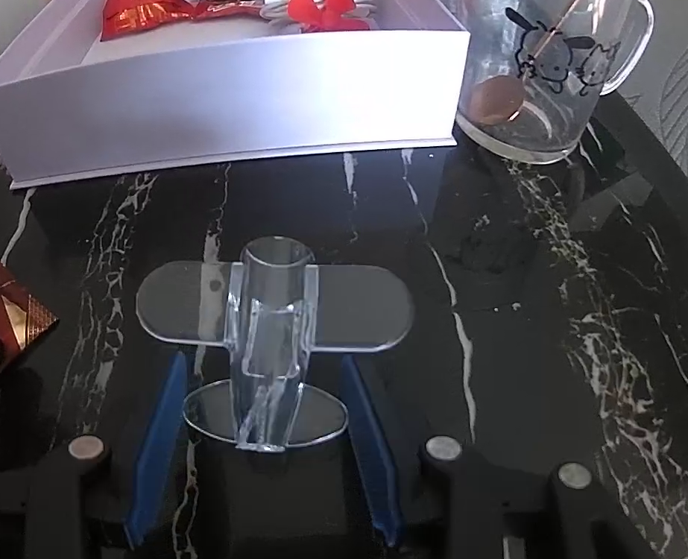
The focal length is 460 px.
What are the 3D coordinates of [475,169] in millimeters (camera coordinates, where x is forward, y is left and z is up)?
(203, -62, 49)

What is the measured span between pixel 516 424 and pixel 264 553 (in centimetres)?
8.5

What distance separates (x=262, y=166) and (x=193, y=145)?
0.032 m

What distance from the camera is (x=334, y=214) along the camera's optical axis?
18.2 centimetres

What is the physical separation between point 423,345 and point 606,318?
0.078 meters

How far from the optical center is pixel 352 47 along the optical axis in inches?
6.44

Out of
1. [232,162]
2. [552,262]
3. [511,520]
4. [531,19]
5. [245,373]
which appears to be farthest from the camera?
[232,162]

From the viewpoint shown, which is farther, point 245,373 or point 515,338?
point 515,338

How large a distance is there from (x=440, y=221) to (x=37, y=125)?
0.588ft

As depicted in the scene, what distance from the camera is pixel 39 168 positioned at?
17.9 cm

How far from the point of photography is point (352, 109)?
18.8 cm

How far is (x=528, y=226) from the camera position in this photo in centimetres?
18.4

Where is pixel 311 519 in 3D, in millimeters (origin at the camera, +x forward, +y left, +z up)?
(116, 7, -67)

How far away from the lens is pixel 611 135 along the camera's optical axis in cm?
23.2

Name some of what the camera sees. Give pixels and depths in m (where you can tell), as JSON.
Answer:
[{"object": "white open box", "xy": [234, 103], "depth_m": 0.175}, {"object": "red bow", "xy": [323, 10], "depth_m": 0.238}, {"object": "copper-coloured spoon", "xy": [499, 99], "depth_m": 0.184}, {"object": "glass mug", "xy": [540, 44]}, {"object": "clear plastic stand", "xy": [271, 320]}]

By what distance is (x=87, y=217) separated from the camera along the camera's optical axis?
175 millimetres

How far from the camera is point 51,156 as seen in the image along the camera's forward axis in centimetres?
17.5

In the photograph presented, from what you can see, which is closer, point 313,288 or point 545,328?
point 313,288
